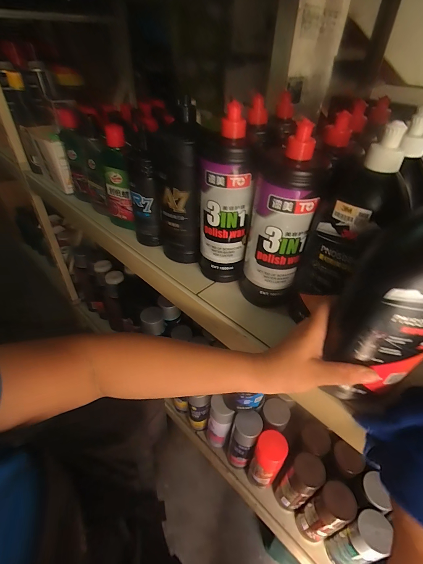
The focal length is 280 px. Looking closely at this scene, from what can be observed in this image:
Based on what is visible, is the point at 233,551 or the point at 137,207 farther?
the point at 233,551

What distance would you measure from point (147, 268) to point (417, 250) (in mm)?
388

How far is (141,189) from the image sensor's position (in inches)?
18.36

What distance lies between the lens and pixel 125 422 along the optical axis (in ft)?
1.760

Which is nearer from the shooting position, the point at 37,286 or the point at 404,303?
the point at 404,303

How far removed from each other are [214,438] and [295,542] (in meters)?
0.275

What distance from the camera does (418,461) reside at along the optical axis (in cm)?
23.6

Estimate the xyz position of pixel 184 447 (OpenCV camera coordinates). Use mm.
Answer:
(-81, 492, 835)

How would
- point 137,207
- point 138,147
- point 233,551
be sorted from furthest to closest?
point 233,551 > point 137,207 > point 138,147

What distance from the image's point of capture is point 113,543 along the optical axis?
36.7 centimetres

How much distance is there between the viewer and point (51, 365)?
0.286 m

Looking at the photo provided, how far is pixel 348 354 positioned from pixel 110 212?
0.504 m

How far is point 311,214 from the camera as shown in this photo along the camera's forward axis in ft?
1.059

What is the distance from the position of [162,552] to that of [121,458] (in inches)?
6.27

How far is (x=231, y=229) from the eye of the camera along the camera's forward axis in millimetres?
391

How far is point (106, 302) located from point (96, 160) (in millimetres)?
471

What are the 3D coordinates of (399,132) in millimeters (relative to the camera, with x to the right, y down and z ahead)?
(166, -133, 250)

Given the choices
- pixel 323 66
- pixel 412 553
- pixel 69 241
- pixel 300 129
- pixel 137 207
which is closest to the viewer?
pixel 412 553

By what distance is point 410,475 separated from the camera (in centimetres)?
23.5

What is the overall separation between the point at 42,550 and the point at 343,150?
0.502 metres

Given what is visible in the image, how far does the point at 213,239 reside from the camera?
405mm

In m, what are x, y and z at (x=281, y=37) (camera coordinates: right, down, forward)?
(0.140, -0.492, 0.568)
